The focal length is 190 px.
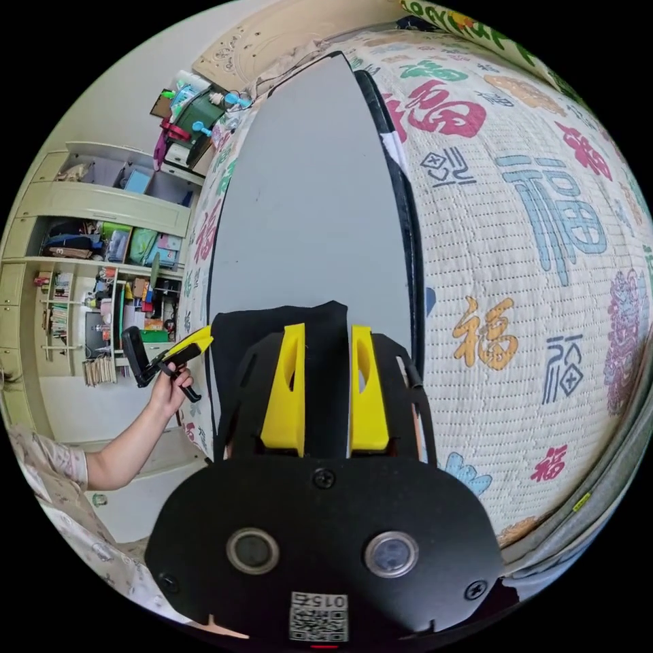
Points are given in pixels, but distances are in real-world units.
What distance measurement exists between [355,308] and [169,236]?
4078 millimetres

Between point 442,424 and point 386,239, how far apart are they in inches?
10.54

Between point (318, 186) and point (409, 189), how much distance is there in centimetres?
19.1

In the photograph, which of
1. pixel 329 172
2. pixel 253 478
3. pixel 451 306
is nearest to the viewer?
pixel 253 478

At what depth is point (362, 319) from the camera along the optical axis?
271mm

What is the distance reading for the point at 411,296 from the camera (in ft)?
0.769

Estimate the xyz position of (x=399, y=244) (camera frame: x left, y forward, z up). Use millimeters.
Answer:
(-101, 238, 126)

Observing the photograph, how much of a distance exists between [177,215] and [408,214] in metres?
4.144

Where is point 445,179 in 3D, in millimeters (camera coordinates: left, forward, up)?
(-175, 192, 228)

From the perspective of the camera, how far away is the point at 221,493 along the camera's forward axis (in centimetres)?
3.9

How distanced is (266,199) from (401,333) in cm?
48.3

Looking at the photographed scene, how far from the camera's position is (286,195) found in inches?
14.95

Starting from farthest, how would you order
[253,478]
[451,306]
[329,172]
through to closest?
1. [329,172]
2. [451,306]
3. [253,478]

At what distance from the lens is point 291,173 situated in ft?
1.221

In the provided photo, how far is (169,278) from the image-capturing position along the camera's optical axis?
100.92 inches

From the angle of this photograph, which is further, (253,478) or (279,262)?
(279,262)

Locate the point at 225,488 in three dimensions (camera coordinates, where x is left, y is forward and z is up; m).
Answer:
(0.029, 0.040, -0.044)

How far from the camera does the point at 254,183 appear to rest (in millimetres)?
480

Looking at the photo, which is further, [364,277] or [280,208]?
[280,208]

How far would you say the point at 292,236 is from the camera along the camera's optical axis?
14.23 inches

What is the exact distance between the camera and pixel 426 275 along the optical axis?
0.748 feet

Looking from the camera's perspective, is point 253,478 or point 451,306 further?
point 451,306

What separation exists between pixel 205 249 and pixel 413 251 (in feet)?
2.866
